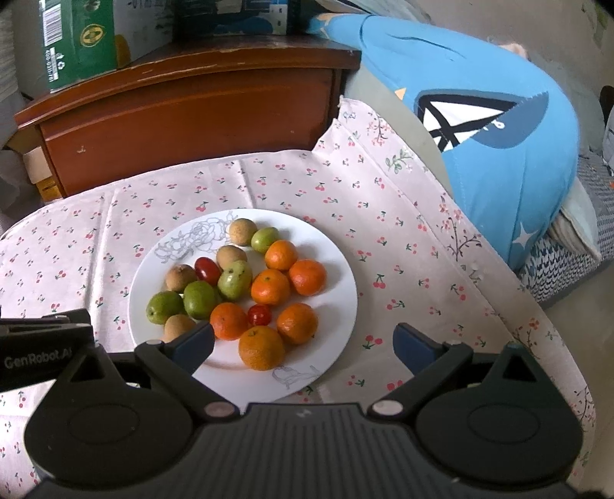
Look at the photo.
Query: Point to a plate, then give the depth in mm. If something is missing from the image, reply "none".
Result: <338, 268>, 262 millimetres
